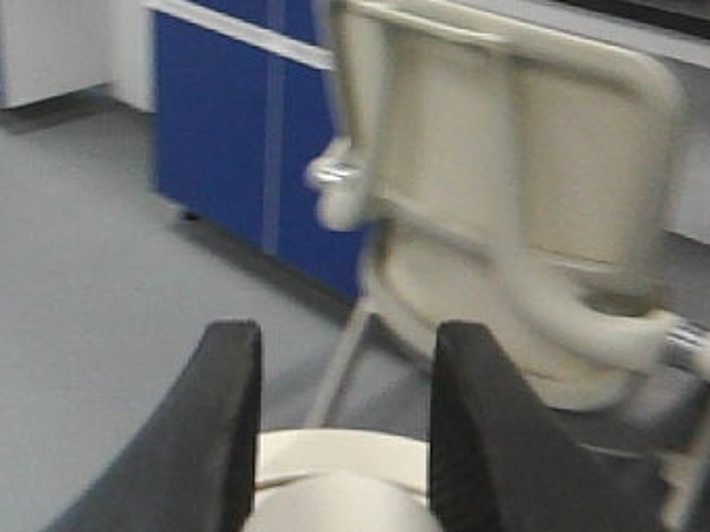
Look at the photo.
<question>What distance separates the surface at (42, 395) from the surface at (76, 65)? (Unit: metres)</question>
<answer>1.23 m</answer>
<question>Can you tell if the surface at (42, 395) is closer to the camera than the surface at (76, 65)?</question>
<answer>Yes</answer>
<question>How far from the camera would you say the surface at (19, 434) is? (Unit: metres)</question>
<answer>It's about 1.68 m away.</answer>
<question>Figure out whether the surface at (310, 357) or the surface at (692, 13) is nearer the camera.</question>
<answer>Looks like the surface at (692, 13).</answer>
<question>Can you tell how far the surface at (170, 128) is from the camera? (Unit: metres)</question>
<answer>2.12 m, roughly.</answer>
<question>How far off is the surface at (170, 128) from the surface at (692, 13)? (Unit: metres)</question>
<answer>Looks like 1.18 m.</answer>
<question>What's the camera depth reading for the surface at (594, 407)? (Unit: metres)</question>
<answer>1.09 m, roughly.</answer>
